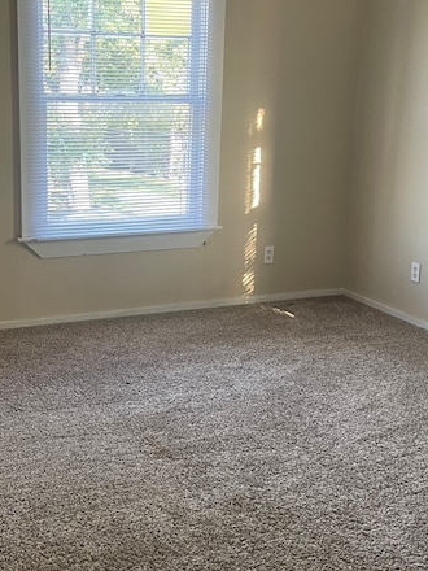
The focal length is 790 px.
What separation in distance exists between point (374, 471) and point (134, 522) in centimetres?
97

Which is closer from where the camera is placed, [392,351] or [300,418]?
[300,418]

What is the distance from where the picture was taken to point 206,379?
389 centimetres

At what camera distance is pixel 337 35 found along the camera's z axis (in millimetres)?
4970

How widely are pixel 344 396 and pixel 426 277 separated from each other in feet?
4.31

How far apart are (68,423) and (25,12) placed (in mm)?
2184

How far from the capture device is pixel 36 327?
14.7ft

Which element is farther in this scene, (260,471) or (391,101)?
(391,101)

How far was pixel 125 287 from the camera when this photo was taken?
4726 millimetres

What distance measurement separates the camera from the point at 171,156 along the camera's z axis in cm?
465

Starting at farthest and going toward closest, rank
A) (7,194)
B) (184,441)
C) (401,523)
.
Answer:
(7,194)
(184,441)
(401,523)

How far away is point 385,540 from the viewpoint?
2.64m

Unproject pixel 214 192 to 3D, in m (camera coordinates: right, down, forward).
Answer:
(0.00, -0.57, 4.82)

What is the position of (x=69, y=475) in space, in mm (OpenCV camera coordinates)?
(-536, 699, 2939)

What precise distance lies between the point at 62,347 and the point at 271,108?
197 centimetres

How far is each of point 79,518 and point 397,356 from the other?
2218 millimetres

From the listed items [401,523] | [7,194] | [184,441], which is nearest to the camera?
[401,523]

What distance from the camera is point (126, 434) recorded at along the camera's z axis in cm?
329

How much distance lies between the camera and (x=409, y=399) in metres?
3.76

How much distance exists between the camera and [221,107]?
15.4 feet

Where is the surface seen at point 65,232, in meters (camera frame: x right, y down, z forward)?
(-0.85, -0.30, 4.45)

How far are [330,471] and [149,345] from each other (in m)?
1.51

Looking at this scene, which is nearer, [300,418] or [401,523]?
[401,523]
